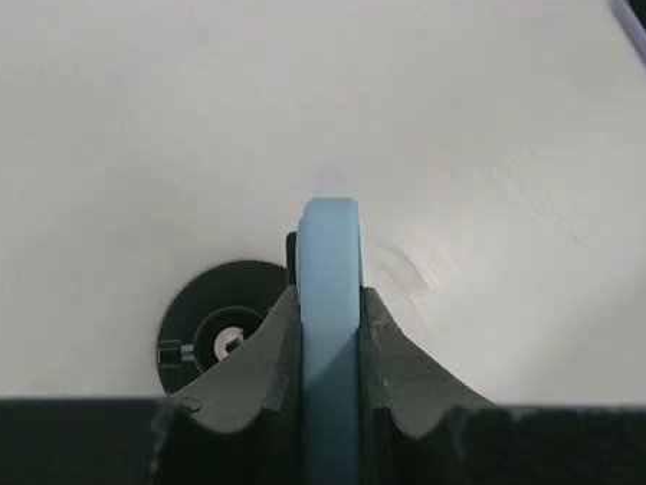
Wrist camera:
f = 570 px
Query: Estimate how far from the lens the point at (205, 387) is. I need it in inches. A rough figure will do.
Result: 3 inches
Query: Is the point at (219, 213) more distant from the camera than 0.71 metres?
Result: No
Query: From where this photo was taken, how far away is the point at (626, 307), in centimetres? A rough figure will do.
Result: 37 centimetres
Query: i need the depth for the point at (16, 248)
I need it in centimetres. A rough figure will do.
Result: 36 centimetres
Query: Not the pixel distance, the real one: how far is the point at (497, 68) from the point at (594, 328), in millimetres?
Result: 189 millimetres
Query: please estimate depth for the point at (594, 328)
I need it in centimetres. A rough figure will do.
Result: 37 centimetres
